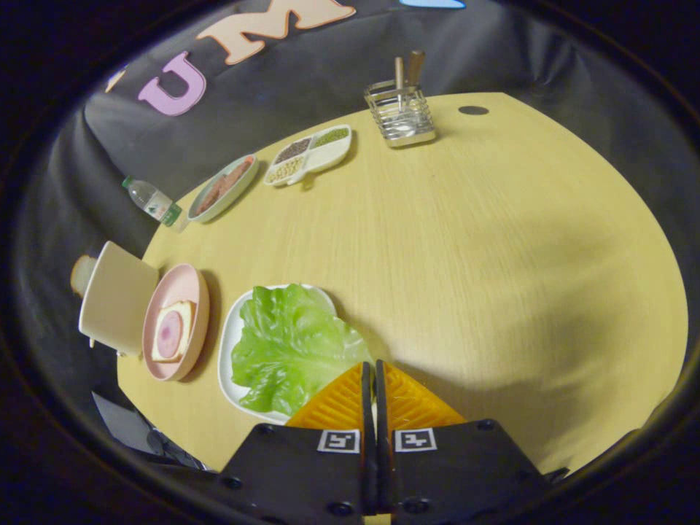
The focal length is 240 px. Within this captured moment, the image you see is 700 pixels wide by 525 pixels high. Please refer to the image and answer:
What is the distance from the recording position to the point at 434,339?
0.519ft

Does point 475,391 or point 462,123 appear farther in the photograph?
point 462,123

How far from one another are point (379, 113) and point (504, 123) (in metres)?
0.231

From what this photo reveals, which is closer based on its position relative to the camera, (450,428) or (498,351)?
(450,428)

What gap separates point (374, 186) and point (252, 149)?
2.079 ft

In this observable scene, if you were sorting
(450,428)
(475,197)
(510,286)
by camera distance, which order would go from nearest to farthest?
1. (450,428)
2. (510,286)
3. (475,197)

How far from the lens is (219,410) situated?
0.188 m

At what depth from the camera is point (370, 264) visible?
0.219 metres

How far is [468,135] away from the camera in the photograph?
29.2 cm

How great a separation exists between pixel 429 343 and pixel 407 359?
21mm

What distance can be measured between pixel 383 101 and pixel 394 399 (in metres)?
0.368

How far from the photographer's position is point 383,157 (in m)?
0.322

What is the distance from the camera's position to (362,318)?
0.190 meters

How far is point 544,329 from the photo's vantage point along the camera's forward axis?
5.01 inches

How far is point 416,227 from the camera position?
0.735 ft

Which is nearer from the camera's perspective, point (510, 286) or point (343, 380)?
point (343, 380)

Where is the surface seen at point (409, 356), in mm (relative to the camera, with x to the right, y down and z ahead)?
(42, 79, 158)

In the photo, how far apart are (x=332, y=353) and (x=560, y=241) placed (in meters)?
0.226

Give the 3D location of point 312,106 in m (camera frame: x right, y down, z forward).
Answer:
(-0.125, -0.526, 0.553)

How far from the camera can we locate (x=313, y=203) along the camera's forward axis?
311 millimetres

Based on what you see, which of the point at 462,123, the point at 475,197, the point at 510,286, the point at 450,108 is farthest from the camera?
the point at 450,108

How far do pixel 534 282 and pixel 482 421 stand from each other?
0.146 meters

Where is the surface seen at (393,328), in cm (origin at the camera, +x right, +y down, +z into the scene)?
(3.3, 5.8, 17.5)
